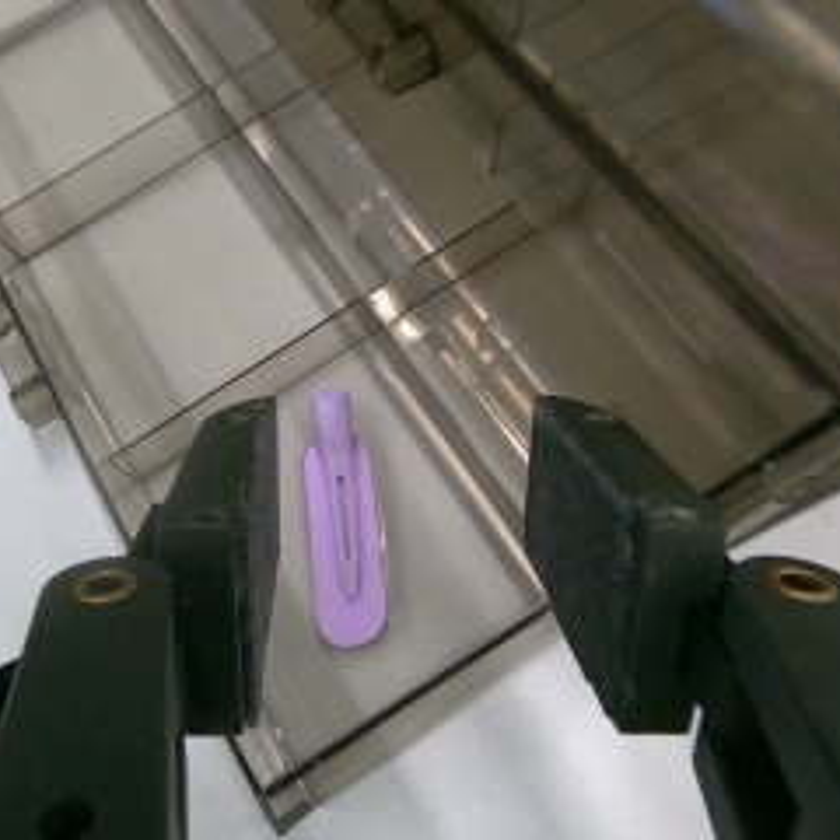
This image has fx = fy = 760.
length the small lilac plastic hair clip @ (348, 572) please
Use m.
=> 0.05 meters
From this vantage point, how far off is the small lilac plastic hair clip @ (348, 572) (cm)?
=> 16 centimeters
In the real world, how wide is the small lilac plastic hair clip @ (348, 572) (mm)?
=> 14 millimeters
